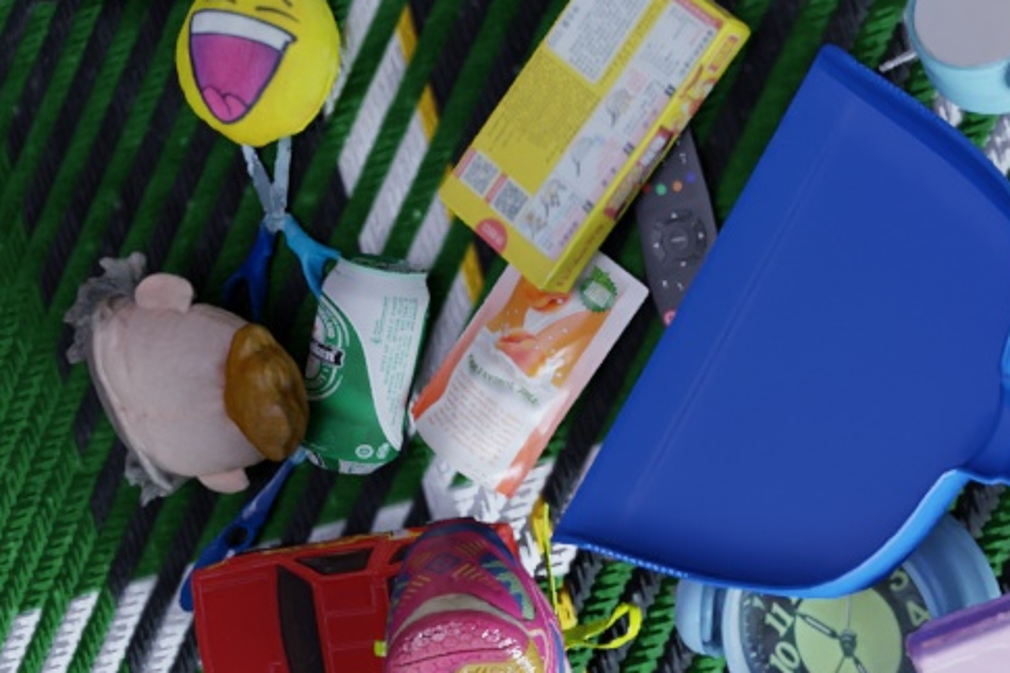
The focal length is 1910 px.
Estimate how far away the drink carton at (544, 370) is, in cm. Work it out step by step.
Edges: (595, 255), (434, 499)
True span parallel to the image plane: about 13.8 cm
Apparent span = sqrt((595 - 434)^2 + (499 - 255)^2) = 292 px
Distance from the camera = focal length * true span / apparent span = 1910 * 13.8 / 292 = 90.3 cm
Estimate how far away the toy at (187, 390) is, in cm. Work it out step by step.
Edges: (144, 256), (145, 496)
True span parallel to the image plane: about 11.8 cm
Apparent span = sqrt((145 - 144)^2 + (496 - 256)^2) = 240 px
Distance from the camera = focal length * true span / apparent span = 1910 * 11.8 / 240 = 93.9 cm
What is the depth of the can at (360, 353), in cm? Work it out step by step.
Edges: (379, 262), (342, 474)
True span parallel to the image plane: about 10.5 cm
Apparent span = sqrt((379 - 342)^2 + (474 - 262)^2) = 215 px
Distance from the camera = focal length * true span / apparent span = 1910 * 10.5 / 215 = 93.3 cm
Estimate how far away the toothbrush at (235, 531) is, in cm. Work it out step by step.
Edges: (307, 455), (177, 602)
True span parallel to the image plane: about 10.0 cm
Apparent span = sqrt((307 - 177)^2 + (602 - 455)^2) = 196 px
Distance from the camera = focal length * true span / apparent span = 1910 * 10.0 / 196 = 97.4 cm
